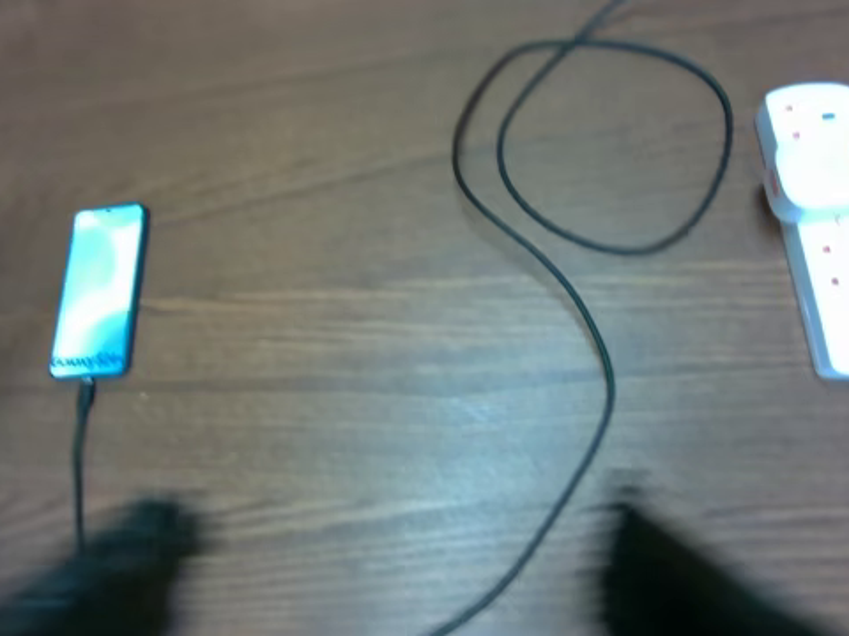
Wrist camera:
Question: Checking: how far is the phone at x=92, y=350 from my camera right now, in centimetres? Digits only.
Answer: 48.6

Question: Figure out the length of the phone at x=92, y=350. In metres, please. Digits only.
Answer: 0.157

